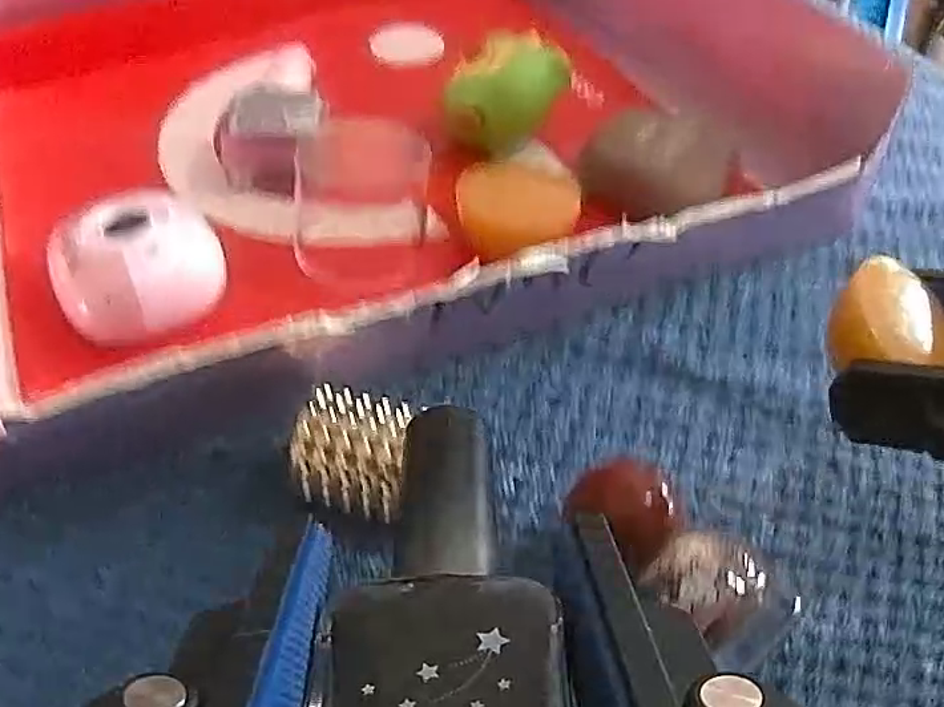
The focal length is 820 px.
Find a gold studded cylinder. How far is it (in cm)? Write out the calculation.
Pixel: (351, 437)
Edges: (336, 510), (363, 392)
Apparent span = √((363 - 336)² + (510 - 392)²) = 121 px
Actual span ≈ 2.6 cm
Distance from the camera = focal length · actual span / apparent span = 820 · 2.6 / 121 = 17.6 cm
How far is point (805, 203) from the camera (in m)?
0.229
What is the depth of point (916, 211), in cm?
28.8
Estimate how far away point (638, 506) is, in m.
0.163
